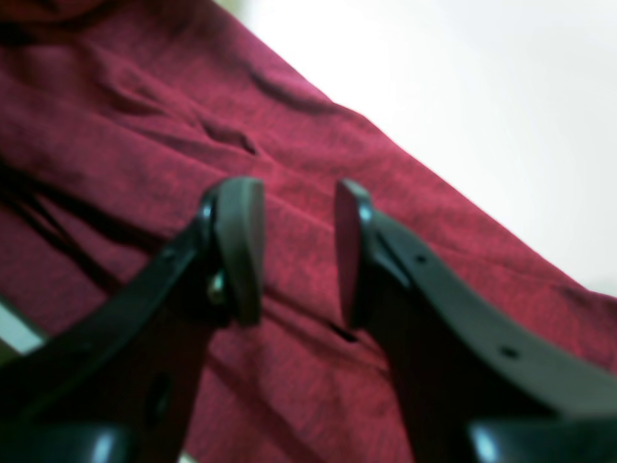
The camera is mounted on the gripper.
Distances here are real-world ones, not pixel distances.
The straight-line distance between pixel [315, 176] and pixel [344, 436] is 122 millimetres.
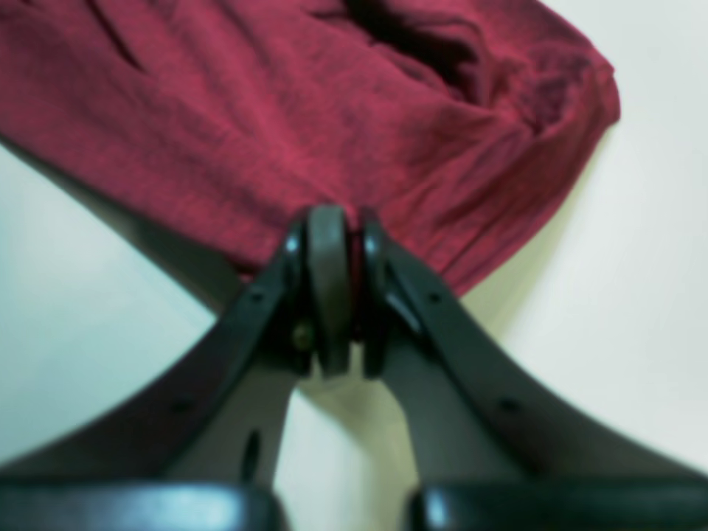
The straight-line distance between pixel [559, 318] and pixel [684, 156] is 116 millimetres.
